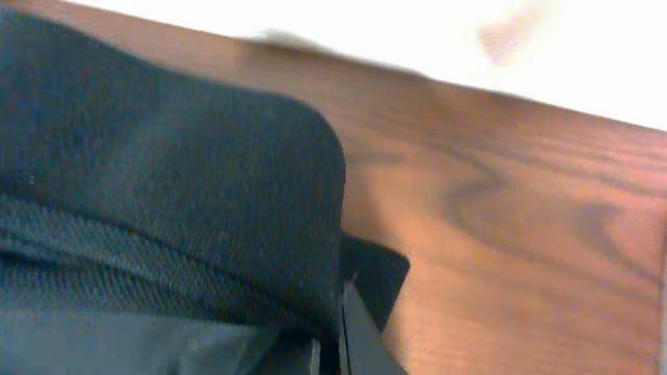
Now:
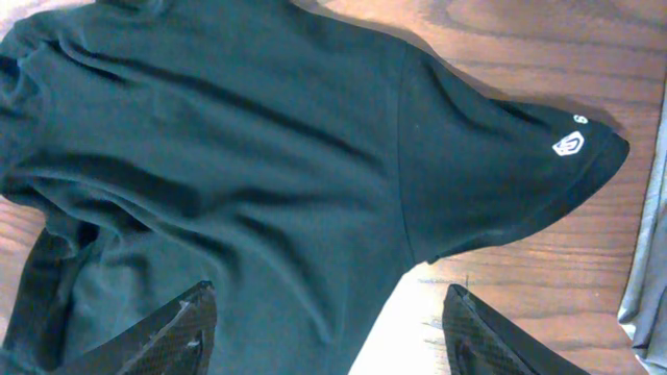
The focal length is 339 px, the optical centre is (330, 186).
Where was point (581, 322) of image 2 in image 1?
out of view
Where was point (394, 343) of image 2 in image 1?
out of view
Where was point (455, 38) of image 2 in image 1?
[461, 241]
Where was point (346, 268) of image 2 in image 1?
out of view
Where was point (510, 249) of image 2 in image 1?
out of view
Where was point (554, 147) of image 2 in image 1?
out of view
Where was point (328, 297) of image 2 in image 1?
out of view
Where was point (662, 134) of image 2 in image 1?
out of view
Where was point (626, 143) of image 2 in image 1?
out of view
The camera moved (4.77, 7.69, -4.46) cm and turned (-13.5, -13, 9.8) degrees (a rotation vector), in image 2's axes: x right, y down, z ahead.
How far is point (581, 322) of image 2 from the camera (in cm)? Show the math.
In image 1: out of view, so can't triangulate
Depth by eye ≈ 24.3 cm
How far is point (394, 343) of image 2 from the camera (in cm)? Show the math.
In image 1: out of view, so can't triangulate
Depth by eye ≈ 28.0 cm
